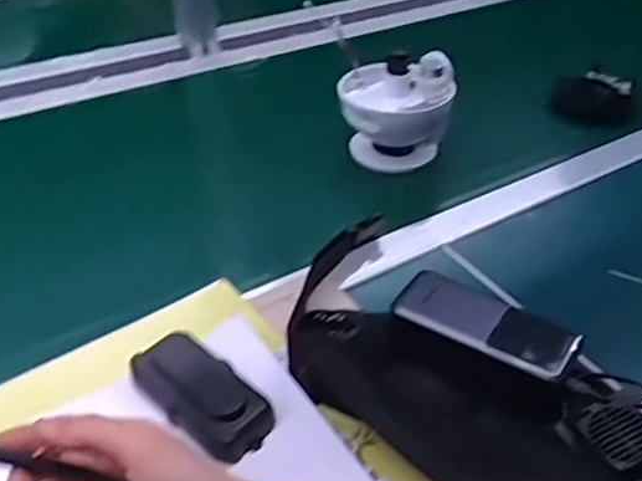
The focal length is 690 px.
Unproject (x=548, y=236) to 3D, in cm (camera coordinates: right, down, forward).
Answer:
(22.3, -0.4, 66.5)

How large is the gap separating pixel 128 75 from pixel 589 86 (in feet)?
1.848

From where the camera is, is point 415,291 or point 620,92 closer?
point 415,291

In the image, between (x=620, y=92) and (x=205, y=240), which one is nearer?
(x=620, y=92)

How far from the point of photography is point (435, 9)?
55.64 inches

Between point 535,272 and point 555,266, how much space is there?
2.0 cm

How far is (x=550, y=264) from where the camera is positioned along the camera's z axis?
0.672 m

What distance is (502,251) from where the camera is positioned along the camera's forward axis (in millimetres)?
678

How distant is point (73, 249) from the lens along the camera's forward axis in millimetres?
879

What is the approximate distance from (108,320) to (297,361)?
0.495m

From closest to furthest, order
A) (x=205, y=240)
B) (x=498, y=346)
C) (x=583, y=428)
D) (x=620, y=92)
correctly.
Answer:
(x=583, y=428) → (x=498, y=346) → (x=620, y=92) → (x=205, y=240)

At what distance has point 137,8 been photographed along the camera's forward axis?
1.390 metres

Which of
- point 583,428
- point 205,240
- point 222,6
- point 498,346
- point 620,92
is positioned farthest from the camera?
point 222,6

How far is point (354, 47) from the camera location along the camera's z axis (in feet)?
5.293

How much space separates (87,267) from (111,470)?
55.0 centimetres

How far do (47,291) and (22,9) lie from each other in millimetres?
570

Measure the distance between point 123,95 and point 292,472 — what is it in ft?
1.854

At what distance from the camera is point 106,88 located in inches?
33.51

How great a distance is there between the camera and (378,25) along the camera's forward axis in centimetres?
152.0

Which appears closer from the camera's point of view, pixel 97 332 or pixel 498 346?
pixel 498 346

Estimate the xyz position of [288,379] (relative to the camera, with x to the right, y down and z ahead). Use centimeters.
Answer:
(-2.2, 9.6, 47.8)

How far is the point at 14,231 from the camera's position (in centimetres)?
86.4

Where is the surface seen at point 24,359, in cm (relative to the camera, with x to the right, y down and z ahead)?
(-36.8, 14.9, 89.7)
